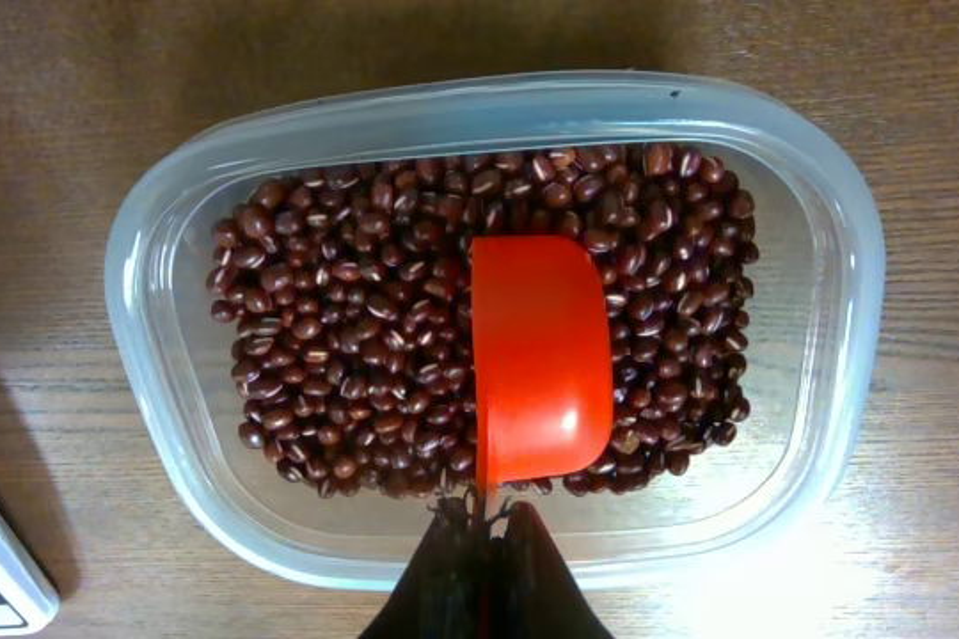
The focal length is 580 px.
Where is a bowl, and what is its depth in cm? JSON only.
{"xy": [586, 98], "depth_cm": 10.2}
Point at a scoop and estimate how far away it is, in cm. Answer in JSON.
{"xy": [540, 327], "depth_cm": 12.0}
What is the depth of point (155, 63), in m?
0.174
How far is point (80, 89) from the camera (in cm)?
17.8
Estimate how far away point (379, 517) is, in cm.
16.5
